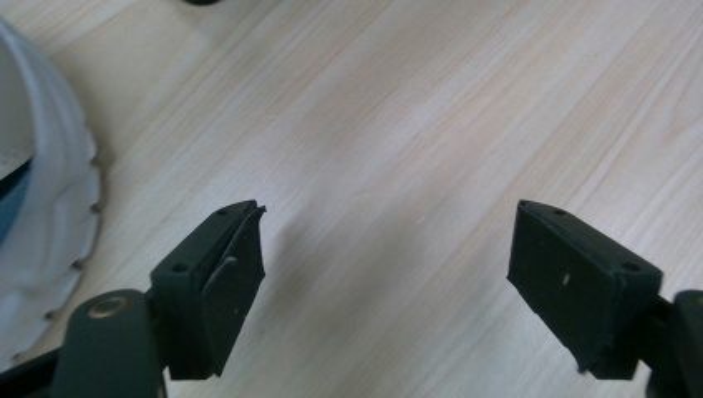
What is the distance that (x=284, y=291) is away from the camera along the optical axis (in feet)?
0.42

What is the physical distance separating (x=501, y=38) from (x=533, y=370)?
0.13 meters

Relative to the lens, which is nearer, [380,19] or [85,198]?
[85,198]

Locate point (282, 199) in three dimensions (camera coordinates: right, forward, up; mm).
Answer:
(-26, 133, 0)

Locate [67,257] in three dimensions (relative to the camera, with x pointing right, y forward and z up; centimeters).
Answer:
(-9.3, 11.7, -1.9)

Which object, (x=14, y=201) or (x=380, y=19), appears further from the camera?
(x=380, y=19)

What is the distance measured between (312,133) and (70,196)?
0.08 m

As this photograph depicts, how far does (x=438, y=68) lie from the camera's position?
14.3 cm

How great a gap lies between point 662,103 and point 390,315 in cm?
14.2

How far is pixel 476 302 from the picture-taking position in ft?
0.44

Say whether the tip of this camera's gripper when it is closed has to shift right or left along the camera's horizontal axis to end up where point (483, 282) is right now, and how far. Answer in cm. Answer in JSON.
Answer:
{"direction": "right", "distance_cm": 4.0}

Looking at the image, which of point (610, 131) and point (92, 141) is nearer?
point (92, 141)

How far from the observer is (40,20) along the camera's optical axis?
0.13 m

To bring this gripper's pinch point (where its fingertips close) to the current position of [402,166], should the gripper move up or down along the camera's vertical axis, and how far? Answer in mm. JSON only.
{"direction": "up", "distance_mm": 20}

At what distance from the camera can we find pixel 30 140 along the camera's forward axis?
0.336 feet

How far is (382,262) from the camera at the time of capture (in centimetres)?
13.3

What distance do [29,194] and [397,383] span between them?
0.428 ft

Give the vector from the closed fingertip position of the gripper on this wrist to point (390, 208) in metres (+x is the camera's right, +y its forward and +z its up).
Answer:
(0.005, 0.022, 0.004)

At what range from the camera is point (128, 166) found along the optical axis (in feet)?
0.43

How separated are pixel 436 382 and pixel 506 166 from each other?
0.280ft

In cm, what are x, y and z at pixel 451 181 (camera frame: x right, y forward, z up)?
(3.8, 13.9, 0.7)

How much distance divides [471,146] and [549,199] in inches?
1.46

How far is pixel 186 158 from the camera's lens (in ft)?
0.43

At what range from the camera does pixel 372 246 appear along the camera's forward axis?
13.4cm

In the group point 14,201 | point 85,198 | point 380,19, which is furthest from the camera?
point 380,19

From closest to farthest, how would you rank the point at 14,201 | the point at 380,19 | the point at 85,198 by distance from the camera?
the point at 14,201
the point at 85,198
the point at 380,19

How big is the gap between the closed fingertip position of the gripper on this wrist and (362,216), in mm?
22
